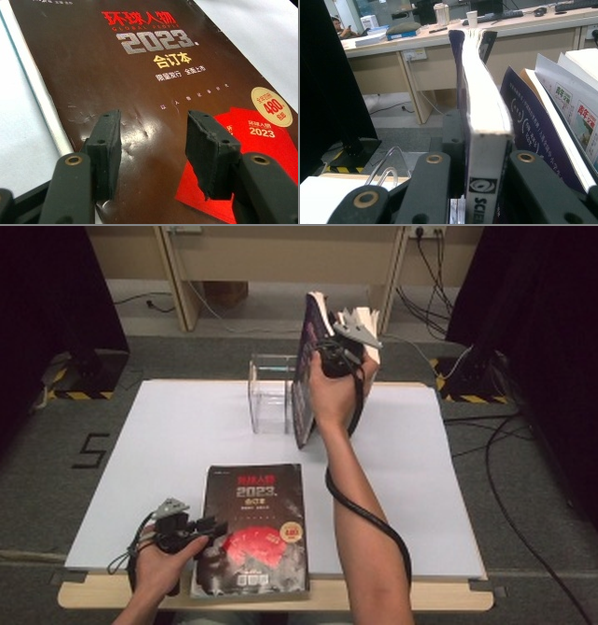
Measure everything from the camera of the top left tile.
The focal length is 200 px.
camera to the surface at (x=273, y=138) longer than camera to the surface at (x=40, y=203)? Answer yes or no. yes
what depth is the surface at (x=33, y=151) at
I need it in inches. 4 inches
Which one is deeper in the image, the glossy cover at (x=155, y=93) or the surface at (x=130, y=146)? the glossy cover at (x=155, y=93)
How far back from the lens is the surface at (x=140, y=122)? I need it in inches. 5 inches
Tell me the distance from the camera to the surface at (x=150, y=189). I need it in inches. 4 inches
